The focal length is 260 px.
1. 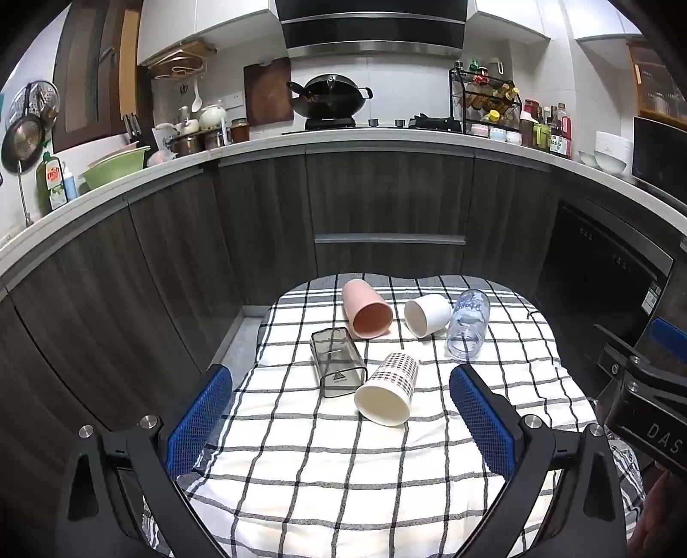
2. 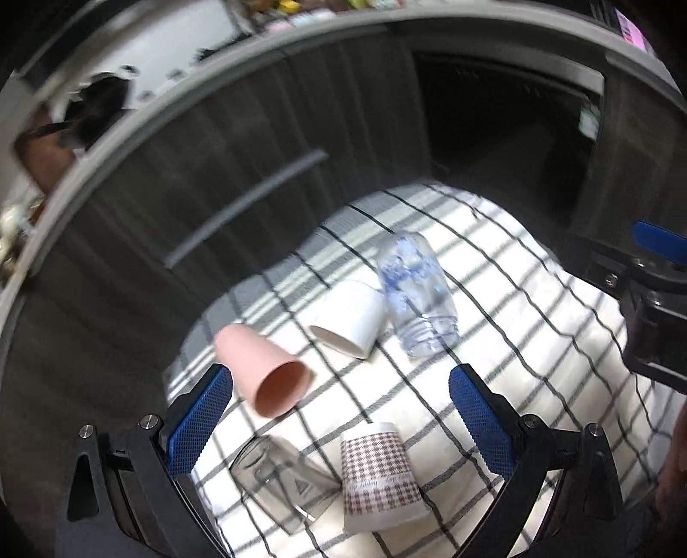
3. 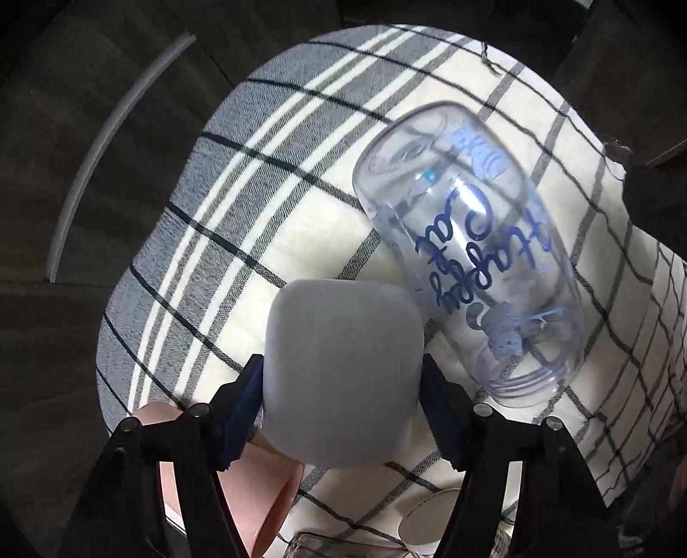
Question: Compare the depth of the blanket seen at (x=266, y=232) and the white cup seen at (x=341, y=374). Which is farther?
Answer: the blanket

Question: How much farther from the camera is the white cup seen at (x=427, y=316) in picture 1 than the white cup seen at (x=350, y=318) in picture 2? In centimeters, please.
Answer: 16.7 centimetres

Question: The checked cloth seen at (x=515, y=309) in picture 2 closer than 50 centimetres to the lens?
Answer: yes

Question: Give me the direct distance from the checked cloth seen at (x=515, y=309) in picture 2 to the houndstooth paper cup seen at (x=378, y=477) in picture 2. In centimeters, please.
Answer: 23.3 centimetres

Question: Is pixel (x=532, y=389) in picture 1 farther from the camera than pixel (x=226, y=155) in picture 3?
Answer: yes

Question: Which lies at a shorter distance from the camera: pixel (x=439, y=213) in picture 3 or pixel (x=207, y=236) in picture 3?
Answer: pixel (x=439, y=213) in picture 3

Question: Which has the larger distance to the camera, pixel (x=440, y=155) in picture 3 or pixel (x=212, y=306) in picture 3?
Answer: pixel (x=212, y=306) in picture 3

